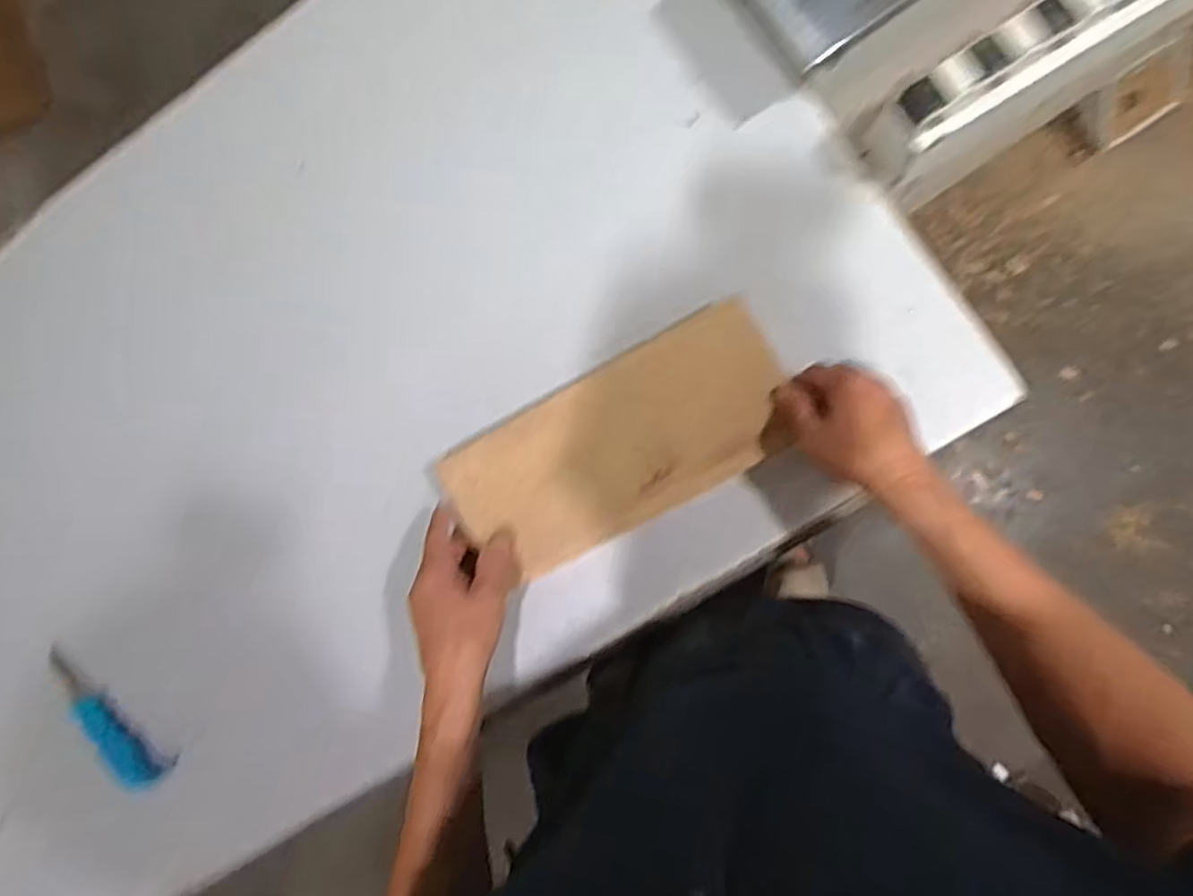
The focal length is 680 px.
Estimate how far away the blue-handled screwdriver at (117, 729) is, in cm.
66.7
